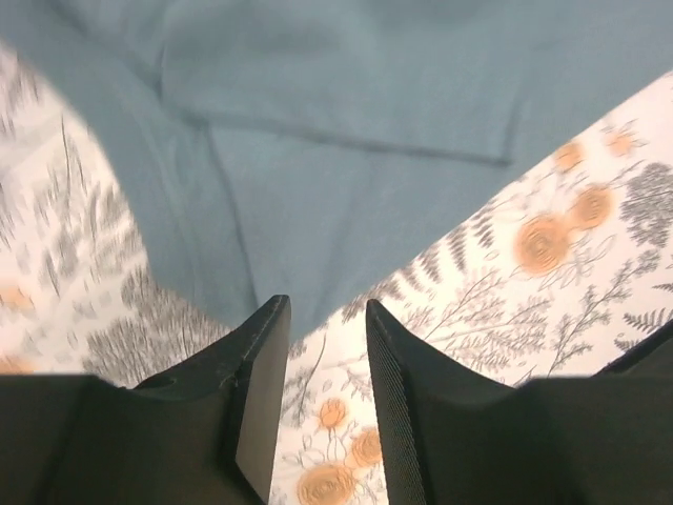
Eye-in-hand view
How far must the arm move sideways so the gripper is aligned with the blue cloth located at (296, 144)? No need to be exact.
Answer: Left: 16 mm.
How far does the hand have to reach forward to get level with the blue cloth located at (296, 144)? No need to be exact.
Answer: 103 mm.
